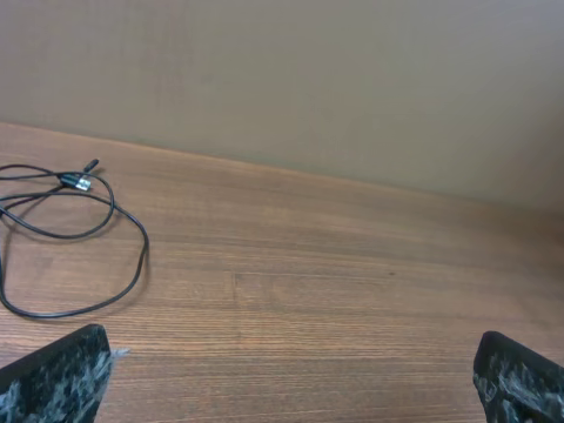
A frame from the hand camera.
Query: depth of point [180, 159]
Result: That's 58.0 cm.
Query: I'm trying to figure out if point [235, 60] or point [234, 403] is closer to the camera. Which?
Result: Point [234, 403] sits closer.
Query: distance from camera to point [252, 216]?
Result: It's roughly 48.9 cm from the lens.
